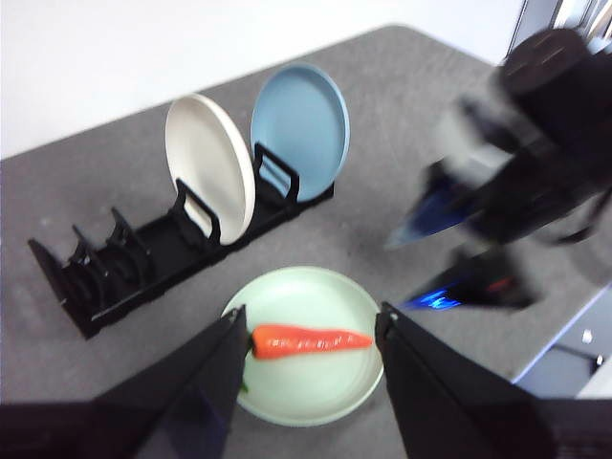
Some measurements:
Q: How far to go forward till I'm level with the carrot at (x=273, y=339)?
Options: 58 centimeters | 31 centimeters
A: 31 centimeters
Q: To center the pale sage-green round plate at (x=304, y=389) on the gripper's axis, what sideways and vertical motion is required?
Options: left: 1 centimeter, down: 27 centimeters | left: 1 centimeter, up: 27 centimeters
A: left: 1 centimeter, down: 27 centimeters
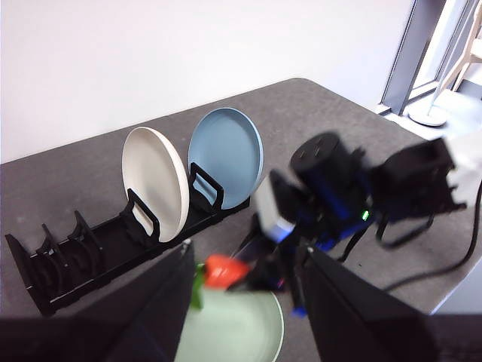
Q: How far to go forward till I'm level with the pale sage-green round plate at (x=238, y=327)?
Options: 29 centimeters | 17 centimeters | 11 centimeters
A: 29 centimeters
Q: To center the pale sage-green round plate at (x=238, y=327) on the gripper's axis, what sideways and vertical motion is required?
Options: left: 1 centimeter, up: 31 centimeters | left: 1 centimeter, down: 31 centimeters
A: left: 1 centimeter, down: 31 centimeters
